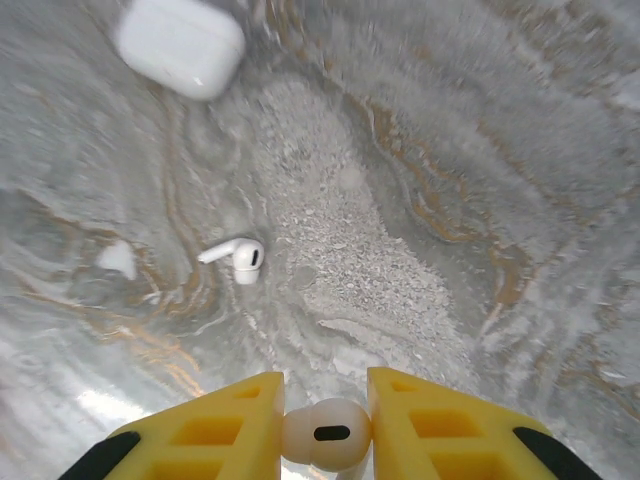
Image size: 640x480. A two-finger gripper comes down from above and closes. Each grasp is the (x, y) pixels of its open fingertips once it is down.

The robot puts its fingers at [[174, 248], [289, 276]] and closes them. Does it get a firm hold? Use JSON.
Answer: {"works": true}

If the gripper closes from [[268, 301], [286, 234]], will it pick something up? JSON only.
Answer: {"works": false, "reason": "slips"}

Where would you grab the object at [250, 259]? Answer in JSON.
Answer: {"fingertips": [[174, 283], [296, 233]]}

